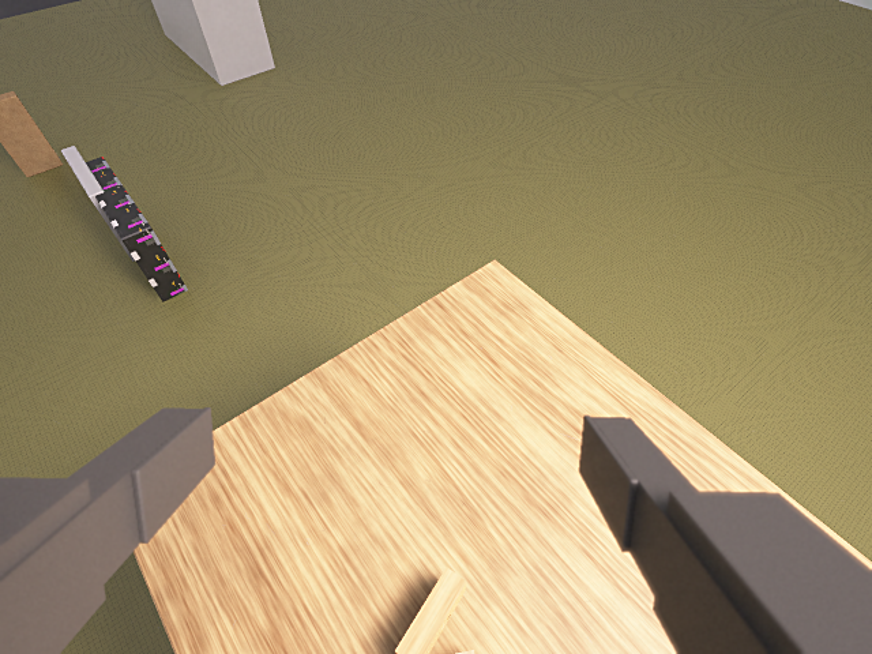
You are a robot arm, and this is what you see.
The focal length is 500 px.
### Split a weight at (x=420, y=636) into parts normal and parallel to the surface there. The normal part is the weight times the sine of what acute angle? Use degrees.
90

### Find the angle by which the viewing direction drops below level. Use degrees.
52

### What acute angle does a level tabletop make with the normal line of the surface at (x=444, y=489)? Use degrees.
90

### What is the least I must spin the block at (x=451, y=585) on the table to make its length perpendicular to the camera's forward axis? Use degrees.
56

